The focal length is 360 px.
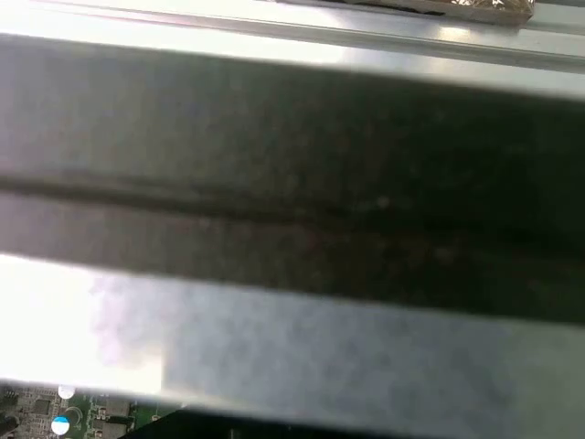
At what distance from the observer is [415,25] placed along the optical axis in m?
0.202

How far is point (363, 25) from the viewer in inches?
7.95

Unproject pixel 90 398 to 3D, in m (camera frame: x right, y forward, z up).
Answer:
(-0.090, 0.162, -0.079)

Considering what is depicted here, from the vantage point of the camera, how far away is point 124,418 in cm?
16.0

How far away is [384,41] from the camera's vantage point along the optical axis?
202mm

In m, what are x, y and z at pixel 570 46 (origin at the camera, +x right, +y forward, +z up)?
(0.156, 0.200, 0.099)

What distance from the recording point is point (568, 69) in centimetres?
20.0

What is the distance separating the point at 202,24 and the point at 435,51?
13.2 centimetres

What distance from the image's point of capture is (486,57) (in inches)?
7.91

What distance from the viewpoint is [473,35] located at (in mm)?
201

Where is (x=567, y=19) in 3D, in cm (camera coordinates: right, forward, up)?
(15.6, 20.2, 11.5)

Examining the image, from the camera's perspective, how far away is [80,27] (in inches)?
7.96

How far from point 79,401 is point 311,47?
8.36 inches

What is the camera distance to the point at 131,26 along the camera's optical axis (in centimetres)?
20.3
